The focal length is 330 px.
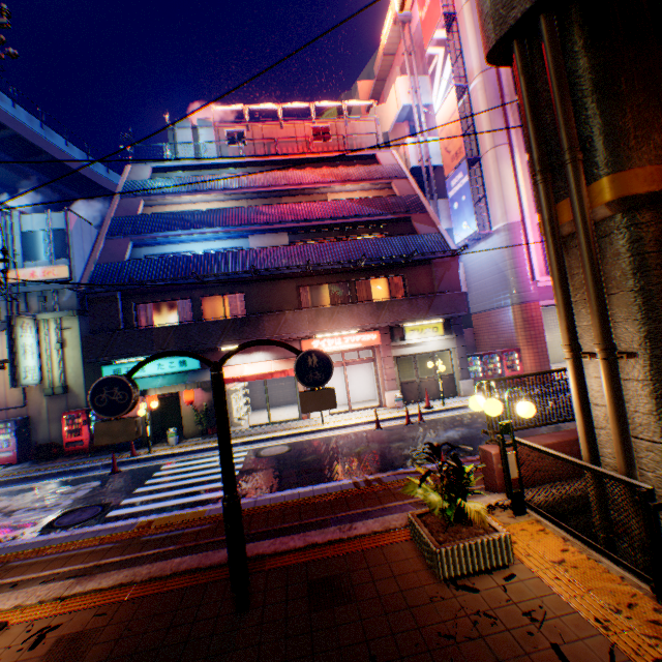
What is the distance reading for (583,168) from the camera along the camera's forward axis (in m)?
4.57

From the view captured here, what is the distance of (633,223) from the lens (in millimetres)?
4230

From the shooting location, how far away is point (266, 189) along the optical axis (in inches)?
794

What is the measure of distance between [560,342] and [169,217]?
2923cm

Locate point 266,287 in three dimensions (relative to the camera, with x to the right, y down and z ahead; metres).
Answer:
(-3.31, -2.25, 16.92)

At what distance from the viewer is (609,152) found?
14.0 ft

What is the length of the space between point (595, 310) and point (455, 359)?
1360 cm

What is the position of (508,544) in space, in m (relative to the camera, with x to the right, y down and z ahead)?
(2.34, 2.81, 4.36)

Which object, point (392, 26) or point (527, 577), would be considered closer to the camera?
point (527, 577)

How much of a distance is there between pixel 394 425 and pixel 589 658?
1112cm

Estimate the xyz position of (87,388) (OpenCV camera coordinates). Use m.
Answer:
(-12.61, 2.97, 17.14)

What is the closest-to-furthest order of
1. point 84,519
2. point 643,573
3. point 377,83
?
point 643,573 → point 84,519 → point 377,83

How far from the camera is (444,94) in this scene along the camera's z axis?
69.3 feet

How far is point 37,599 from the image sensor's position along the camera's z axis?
4930 mm

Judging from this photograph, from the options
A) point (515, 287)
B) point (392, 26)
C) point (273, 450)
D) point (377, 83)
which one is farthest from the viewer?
point (377, 83)

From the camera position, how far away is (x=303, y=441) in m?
13.6

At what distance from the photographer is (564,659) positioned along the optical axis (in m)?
3.10

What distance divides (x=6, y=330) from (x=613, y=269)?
77.9ft

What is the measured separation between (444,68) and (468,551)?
85.0 feet

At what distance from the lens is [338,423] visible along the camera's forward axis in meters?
15.0

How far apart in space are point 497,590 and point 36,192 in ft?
153

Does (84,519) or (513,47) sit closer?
(513,47)

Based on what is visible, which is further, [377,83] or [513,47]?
[377,83]
